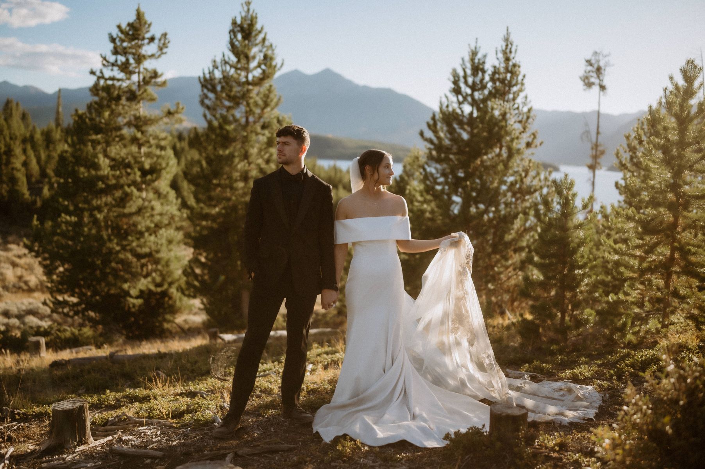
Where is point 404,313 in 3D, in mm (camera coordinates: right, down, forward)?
(563, 854, 4992)

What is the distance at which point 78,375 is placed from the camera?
837 centimetres

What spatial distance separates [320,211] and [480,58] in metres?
14.0

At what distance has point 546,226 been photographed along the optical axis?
25.8 feet

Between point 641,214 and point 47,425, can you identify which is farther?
point 641,214

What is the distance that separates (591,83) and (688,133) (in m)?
20.6

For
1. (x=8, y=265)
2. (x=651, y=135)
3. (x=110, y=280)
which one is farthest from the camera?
(x=8, y=265)

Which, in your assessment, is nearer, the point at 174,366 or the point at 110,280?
the point at 174,366

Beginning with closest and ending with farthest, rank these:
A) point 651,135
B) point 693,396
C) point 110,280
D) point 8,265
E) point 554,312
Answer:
point 693,396 → point 554,312 → point 651,135 → point 110,280 → point 8,265

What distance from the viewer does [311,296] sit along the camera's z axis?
4410mm

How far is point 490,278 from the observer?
15898mm

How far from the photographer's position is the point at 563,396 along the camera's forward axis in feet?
16.2

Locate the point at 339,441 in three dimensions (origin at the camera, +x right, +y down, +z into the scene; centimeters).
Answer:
(-12, 178, 398)

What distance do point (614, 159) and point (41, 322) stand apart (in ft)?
82.2

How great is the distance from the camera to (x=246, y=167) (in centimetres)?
2034

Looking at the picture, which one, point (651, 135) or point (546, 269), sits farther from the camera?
point (651, 135)

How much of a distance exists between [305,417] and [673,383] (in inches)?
121

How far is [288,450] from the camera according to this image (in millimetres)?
4004

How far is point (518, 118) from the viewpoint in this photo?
17.0 m

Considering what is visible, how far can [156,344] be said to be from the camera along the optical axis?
1444 centimetres

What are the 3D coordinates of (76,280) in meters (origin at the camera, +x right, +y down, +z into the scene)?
(-11.04, 1.85, 18.48)

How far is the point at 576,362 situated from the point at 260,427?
4.54 metres

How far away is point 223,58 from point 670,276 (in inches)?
753
